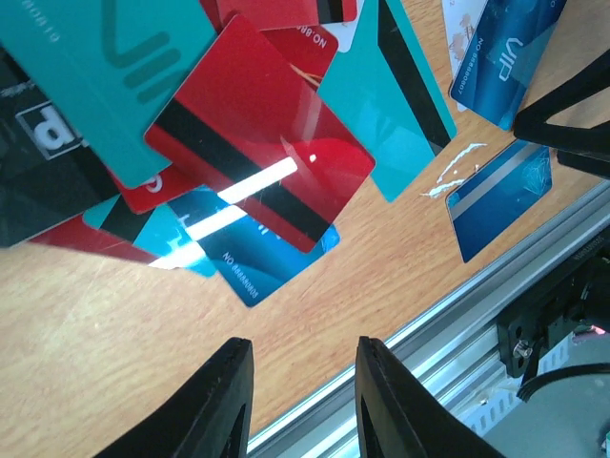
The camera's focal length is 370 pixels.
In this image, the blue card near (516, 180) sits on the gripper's right.
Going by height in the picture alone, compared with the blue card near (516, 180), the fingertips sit lower.
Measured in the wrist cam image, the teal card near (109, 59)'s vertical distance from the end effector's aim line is 6.8 centimeters up.
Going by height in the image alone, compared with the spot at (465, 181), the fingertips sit lower.
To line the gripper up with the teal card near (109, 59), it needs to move 6.0 centimeters to the left.
